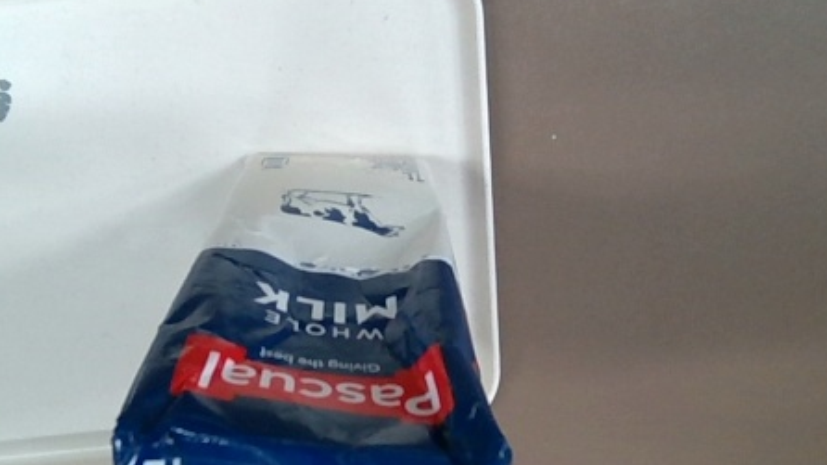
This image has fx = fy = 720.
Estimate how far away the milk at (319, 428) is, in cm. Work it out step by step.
Physical span ≈ 6.8 cm
Edge pixels: (115, 428), (499, 428)
Span in the image = 499 - 115 = 384 px
Distance = focal length × physical span / span in the image = 720 × 6.8 / 384 = 12.8 cm
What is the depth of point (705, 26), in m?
0.29
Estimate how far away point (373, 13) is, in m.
0.28
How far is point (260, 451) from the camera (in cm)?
12.2
